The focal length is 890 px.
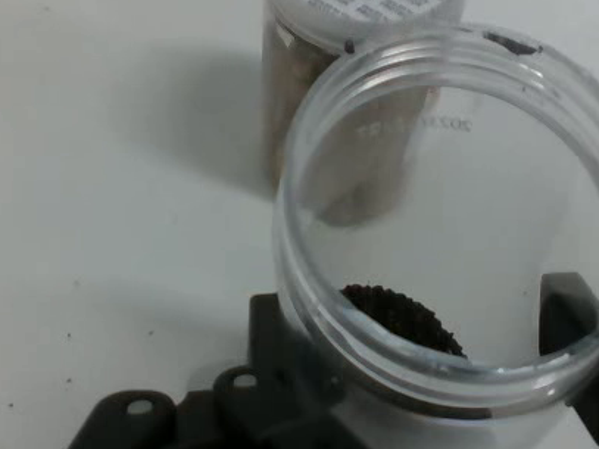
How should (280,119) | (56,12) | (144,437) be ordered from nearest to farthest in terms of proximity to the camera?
(144,437) → (280,119) → (56,12)

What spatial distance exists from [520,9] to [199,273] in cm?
19.4

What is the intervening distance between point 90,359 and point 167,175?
0.082 meters

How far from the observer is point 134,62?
0.386 meters

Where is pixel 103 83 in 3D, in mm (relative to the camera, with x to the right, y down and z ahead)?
(-84, -61, 380)

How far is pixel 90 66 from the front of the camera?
38.4cm

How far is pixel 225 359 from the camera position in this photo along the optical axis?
0.324 metres

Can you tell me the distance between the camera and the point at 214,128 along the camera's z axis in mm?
372

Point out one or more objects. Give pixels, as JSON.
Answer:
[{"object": "open clear jar", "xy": [467, 220]}]

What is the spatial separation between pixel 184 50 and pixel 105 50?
0.035 metres

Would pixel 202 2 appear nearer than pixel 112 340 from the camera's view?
No

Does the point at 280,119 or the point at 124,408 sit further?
the point at 280,119

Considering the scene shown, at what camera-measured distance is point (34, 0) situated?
1.311ft

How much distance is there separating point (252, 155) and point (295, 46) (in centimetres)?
9.8

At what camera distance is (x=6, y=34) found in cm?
39.0

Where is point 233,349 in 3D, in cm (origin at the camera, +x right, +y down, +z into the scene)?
(-2.4, 4.6, 32.6)

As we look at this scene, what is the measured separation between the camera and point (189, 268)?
34.1 cm

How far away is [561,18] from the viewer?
408 mm
